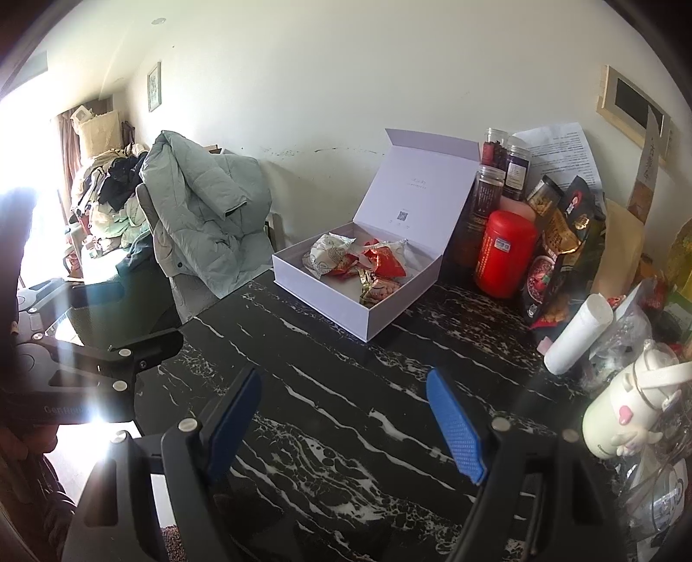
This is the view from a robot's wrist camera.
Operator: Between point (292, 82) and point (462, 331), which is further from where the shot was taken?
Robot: point (292, 82)
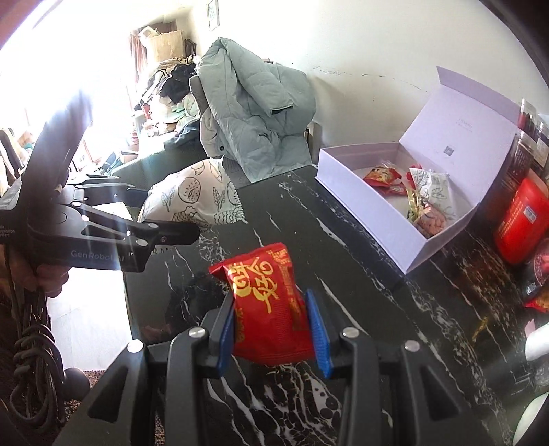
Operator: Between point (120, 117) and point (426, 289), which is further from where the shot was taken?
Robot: point (120, 117)
